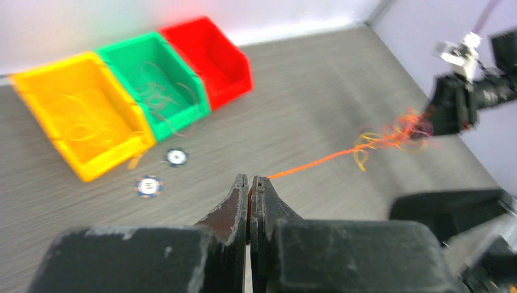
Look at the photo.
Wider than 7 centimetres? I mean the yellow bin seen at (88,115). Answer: Yep.
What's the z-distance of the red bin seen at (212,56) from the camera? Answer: 61 centimetres.
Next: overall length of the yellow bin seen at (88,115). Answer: 19 centimetres.
